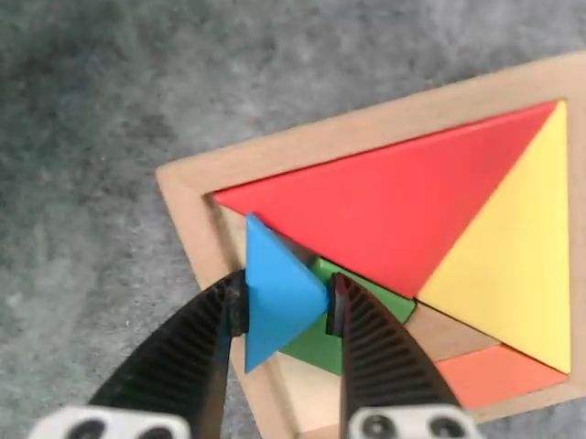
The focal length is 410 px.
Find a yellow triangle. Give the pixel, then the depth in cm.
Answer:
(508, 261), 13.3 cm

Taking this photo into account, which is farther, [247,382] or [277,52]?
[247,382]

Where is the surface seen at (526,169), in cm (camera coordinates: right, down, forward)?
(6.9, -1.3, 12.2)

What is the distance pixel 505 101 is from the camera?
115 mm

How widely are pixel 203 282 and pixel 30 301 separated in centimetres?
5.8

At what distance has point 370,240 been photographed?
0.12m

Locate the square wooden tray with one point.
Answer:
(187, 215)

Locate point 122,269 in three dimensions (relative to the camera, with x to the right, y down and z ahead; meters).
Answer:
(-0.053, 0.018, 0.133)

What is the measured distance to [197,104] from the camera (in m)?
0.12

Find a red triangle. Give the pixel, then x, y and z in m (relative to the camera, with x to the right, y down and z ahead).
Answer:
(385, 215), at (0.029, 0.000, 0.123)

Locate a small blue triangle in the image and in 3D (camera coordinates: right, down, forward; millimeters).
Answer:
(275, 315), at (-4, 29, 117)

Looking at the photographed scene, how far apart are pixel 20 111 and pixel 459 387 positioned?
0.17 m

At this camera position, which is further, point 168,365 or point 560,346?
point 560,346

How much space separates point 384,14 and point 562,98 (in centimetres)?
5.5

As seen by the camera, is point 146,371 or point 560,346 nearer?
point 146,371

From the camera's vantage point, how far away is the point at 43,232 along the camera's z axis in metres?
0.13

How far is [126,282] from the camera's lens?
135 millimetres

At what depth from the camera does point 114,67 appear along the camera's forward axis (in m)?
0.11

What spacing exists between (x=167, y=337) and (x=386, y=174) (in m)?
0.07

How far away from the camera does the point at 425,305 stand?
0.14 metres

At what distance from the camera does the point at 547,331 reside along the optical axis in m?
0.14
